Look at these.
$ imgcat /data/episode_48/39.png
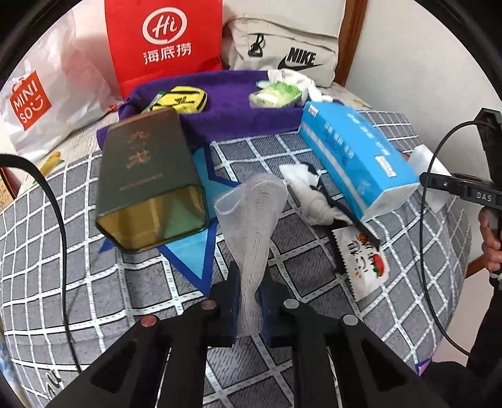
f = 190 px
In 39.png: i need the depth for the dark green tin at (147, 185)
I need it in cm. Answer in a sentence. It's 10.8 cm away.
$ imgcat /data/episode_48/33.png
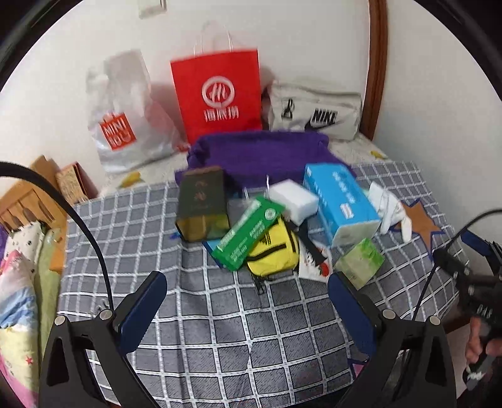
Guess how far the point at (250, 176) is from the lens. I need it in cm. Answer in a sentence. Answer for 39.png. The point at (250, 176) sits about 19.5 cm away.
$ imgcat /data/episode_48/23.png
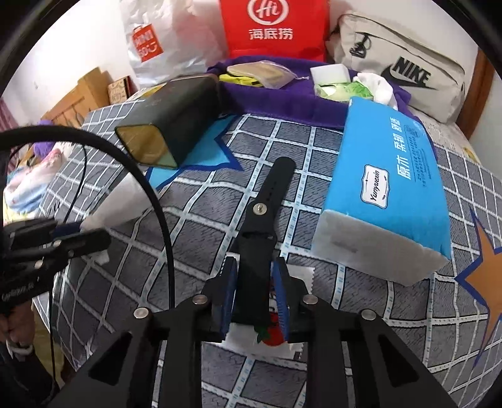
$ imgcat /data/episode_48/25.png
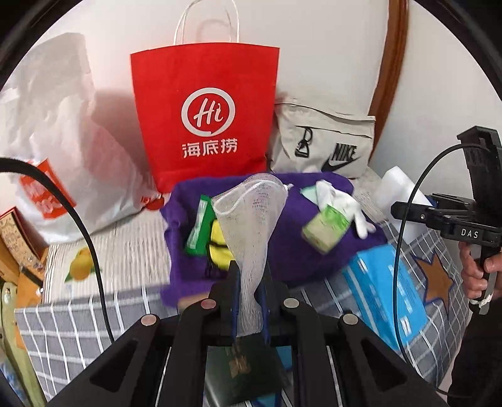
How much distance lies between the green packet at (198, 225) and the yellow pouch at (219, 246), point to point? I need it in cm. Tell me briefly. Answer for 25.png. 6.5 cm or so.
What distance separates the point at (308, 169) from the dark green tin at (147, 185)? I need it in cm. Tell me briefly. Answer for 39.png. About 17.2 cm, straight-line.
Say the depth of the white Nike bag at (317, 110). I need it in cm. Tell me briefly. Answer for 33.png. Roughly 47.7 cm.
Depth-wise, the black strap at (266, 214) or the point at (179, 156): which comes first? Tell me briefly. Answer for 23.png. The black strap at (266, 214), it seems.
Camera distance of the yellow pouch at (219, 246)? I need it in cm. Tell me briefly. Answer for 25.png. 24.9 cm.
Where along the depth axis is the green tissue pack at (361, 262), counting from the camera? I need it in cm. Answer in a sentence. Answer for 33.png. It's 24.0 cm away.
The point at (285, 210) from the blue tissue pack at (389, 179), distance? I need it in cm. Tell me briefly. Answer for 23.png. 8.4 cm or so.
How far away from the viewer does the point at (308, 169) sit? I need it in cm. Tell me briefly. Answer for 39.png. 21.0 cm or so.
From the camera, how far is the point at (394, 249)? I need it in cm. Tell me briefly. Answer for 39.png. Somewhere near 16.7 cm.
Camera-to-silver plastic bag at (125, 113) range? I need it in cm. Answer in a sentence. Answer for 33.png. The depth is 34.3 cm.
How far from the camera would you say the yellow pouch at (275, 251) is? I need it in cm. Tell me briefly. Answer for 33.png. About 25.7 cm.
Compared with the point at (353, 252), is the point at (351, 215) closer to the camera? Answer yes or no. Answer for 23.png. Yes
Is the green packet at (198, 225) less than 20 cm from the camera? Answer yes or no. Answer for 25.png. No
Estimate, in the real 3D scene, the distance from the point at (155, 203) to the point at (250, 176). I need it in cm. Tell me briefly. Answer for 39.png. Close to 10.9 cm.
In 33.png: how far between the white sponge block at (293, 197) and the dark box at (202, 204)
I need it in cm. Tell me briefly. 14.8 cm
